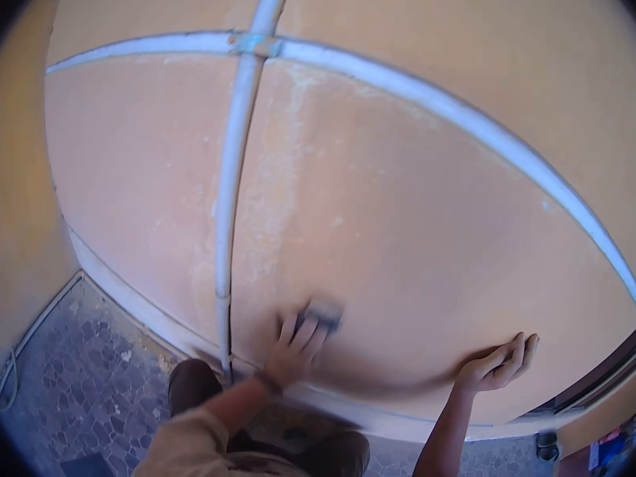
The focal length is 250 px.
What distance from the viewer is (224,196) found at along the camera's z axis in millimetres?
239

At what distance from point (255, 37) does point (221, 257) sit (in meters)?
0.248

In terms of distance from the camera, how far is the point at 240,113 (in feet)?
0.605

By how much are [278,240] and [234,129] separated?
12.6cm

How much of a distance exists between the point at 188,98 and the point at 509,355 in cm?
51.4

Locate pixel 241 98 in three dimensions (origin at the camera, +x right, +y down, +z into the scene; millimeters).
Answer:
(-66, -119, 176)

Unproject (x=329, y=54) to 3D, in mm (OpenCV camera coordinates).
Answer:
(8, -148, 155)

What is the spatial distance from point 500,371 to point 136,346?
3.354ft

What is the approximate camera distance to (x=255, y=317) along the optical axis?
366mm

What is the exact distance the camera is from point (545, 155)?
0.427 feet

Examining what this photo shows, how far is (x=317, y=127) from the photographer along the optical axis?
0.607 ft

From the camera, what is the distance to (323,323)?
296 mm

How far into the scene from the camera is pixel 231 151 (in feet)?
0.686

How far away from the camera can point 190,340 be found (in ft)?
1.882

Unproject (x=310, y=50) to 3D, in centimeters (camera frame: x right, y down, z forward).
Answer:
(-0.7, -15.3, 15.6)

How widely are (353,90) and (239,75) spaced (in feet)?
0.316

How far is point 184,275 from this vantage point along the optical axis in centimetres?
37.2

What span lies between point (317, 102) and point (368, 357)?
1.097ft
